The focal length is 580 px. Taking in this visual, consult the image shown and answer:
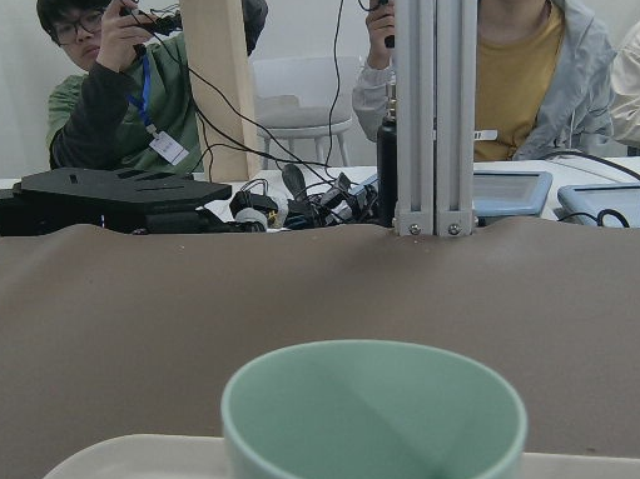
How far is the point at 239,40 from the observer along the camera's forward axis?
113.1 cm

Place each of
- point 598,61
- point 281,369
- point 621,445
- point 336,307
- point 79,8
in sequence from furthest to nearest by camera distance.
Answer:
point 79,8 → point 598,61 → point 336,307 → point 621,445 → point 281,369

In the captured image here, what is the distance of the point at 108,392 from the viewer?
0.33m

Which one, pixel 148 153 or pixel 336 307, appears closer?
pixel 336 307

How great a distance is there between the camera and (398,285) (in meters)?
0.43

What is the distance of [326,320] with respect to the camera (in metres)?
0.39

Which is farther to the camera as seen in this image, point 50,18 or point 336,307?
point 50,18

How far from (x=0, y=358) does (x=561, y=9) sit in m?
1.18

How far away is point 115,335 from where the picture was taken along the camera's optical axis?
1.284 ft

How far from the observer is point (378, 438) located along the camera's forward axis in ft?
0.61

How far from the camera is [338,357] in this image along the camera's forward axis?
0.18 metres

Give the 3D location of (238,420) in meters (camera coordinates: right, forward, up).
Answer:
(-0.023, 0.161, -0.050)

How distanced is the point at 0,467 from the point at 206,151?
2.945ft

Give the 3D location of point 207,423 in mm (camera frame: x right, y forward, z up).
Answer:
(-58, 297, -94)

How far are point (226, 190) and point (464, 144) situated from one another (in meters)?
0.30

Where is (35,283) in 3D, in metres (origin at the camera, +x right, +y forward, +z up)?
(-0.233, 0.478, -0.036)

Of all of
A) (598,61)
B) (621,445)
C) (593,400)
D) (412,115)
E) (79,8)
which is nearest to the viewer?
(621,445)

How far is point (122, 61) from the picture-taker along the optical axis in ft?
4.10

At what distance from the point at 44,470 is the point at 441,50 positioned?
395mm

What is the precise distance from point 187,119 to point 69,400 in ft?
3.99

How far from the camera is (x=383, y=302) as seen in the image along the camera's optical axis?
406mm

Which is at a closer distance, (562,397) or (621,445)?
(621,445)

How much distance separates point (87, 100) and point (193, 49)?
1.002 ft
